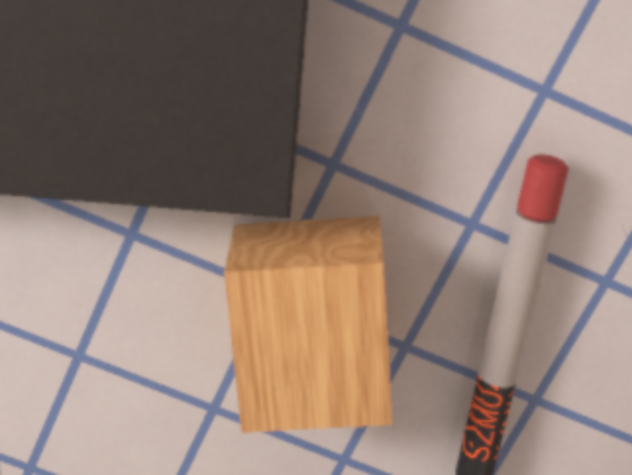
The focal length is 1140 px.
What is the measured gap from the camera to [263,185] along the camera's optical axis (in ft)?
0.713

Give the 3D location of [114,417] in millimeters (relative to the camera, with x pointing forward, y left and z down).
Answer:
(265, 46, 41)

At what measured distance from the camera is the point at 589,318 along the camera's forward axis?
0.829ft

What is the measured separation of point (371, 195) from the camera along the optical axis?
0.792ft

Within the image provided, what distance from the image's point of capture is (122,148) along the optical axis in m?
0.215

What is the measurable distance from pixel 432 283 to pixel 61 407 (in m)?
0.090

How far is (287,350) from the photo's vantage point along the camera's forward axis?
230 millimetres

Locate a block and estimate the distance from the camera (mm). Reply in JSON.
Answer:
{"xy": [309, 324], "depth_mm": 228}

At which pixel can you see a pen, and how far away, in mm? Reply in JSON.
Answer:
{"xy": [501, 358], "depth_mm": 247}

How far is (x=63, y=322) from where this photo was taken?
25.5 cm

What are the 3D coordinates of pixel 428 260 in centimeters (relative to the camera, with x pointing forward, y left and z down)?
(24.7, -2.5, 0.5)

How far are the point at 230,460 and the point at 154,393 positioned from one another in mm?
25

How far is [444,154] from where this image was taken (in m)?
0.237

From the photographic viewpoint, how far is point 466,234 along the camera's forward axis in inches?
9.63
